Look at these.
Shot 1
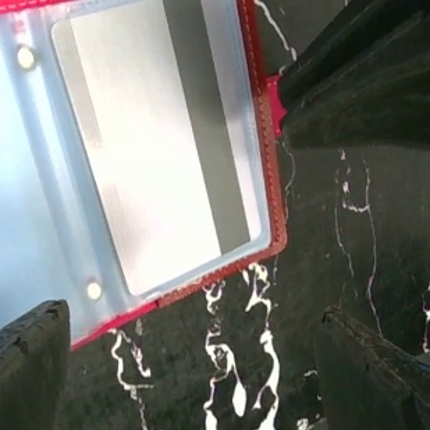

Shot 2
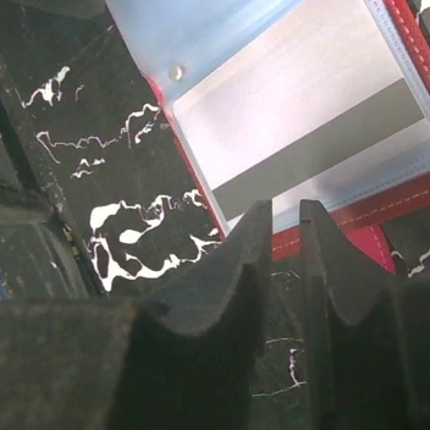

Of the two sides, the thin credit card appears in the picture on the right.
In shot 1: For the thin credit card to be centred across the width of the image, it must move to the right.
